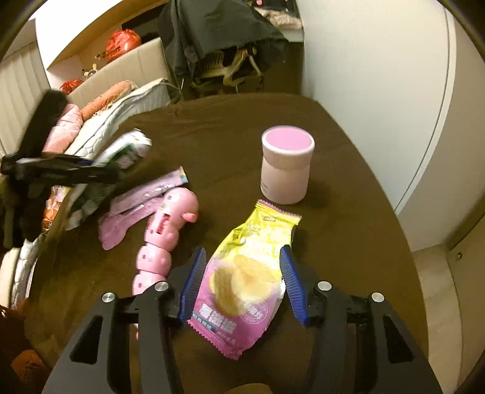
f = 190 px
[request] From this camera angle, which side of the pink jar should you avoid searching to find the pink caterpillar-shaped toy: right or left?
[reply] right
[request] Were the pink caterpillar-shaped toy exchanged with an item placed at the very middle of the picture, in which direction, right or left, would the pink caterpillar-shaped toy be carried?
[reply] right
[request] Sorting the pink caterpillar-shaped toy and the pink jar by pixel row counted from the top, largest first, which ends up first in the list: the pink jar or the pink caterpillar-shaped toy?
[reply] the pink caterpillar-shaped toy
